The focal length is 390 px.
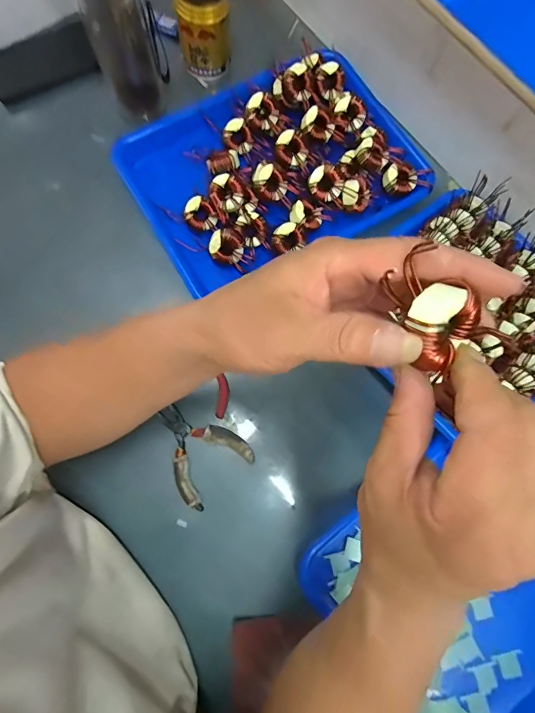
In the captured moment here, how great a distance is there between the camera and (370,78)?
0.514 meters

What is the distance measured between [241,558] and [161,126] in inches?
20.44

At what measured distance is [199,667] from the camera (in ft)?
1.224

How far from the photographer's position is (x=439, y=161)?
19.87 inches

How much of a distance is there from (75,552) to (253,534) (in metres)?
0.178

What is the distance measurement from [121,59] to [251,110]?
0.158 meters

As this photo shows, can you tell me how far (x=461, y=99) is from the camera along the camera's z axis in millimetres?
441

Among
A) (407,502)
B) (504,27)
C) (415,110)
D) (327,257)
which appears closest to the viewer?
(407,502)

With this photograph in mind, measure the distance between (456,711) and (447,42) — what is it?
0.670 metres

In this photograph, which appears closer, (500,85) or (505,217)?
(500,85)

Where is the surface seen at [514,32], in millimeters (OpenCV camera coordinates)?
(353, -464, 556)

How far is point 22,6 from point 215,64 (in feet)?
0.859

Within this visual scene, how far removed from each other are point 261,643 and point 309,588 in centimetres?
8.8

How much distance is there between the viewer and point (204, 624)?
392mm

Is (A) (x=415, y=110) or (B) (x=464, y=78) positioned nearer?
(B) (x=464, y=78)

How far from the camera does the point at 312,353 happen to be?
0.191m

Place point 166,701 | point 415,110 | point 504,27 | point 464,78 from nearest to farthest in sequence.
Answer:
point 166,701 < point 464,78 < point 415,110 < point 504,27

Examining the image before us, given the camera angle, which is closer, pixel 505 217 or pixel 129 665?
pixel 129 665

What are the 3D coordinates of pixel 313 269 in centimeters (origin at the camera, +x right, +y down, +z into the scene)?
(2.3, -4.4, 19.8)

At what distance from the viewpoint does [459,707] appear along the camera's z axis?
0.365 meters

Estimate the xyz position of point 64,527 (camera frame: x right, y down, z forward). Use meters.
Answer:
(-0.182, 0.153, 0.348)

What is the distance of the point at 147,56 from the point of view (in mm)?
452

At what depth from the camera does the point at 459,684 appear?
370 mm
